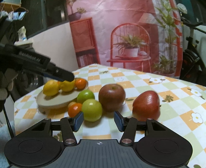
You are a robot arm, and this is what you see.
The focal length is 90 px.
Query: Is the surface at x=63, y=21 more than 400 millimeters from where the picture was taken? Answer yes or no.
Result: Yes
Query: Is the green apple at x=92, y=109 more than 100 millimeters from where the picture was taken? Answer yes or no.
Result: Yes
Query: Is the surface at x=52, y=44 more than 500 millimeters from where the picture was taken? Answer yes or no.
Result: Yes
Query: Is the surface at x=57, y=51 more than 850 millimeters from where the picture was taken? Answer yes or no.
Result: Yes
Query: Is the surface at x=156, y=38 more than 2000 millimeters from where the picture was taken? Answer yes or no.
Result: No
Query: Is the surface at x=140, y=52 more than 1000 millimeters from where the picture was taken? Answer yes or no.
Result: No
